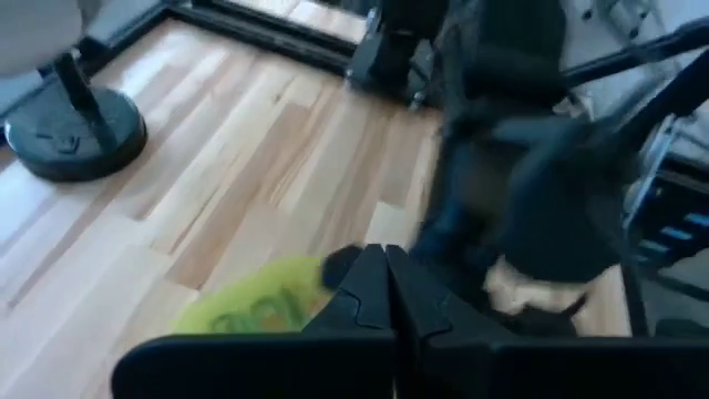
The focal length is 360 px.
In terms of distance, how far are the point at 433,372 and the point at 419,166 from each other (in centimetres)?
44.0

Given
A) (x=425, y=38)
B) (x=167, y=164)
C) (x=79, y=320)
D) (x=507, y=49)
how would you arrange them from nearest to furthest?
(x=507, y=49) → (x=79, y=320) → (x=167, y=164) → (x=425, y=38)

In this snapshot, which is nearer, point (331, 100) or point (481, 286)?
point (481, 286)

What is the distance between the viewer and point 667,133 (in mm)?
462

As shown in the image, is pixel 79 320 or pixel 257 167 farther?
pixel 257 167

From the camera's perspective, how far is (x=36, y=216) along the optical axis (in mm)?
360

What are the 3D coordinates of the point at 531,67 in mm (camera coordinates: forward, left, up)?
(215, -105, 82)

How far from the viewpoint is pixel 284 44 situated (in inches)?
22.18

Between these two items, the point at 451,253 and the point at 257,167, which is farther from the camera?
the point at 257,167

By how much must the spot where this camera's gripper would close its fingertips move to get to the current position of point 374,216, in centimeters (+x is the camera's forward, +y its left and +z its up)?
(32.1, -1.1, 0.2)

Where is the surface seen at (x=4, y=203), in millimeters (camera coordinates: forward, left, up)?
(363, 360, -1)

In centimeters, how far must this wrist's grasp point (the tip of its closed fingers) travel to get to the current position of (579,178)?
10.6

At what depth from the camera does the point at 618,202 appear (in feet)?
0.536

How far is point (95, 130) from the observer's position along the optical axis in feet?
1.291

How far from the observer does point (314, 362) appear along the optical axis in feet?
0.113

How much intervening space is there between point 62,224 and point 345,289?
0.410 metres

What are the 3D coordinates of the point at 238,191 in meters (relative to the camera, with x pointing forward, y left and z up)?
(0.417, 0.138, 0.013)

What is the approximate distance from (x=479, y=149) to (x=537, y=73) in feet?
0.206

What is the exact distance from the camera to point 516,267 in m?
0.165

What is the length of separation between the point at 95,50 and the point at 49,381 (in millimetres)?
411

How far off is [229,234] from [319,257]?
0.100 metres

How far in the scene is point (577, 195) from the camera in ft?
0.525

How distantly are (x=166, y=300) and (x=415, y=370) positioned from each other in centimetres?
33.5

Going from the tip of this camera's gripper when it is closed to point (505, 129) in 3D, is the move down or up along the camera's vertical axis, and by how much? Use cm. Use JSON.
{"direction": "up", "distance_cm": 5.9}

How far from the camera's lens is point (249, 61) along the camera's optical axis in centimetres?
55.1

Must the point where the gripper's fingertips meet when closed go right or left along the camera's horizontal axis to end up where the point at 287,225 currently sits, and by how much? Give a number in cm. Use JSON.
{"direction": "left", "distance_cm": 8.8}

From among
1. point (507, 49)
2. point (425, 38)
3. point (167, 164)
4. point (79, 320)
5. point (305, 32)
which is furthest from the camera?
point (305, 32)
